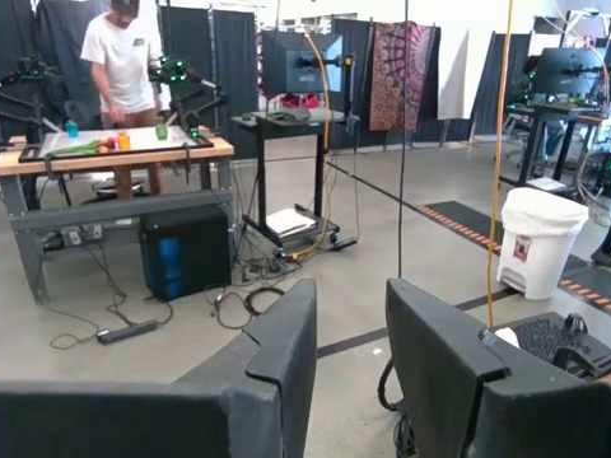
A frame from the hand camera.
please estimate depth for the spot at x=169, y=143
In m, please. 2.5 metres
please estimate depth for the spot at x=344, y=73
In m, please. 2.7 metres
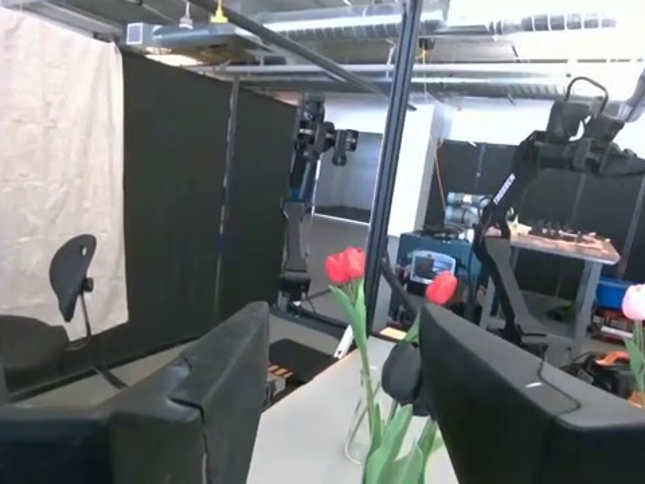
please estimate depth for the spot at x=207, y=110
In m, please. 2.7 metres
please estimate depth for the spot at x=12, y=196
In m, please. 1.8 metres
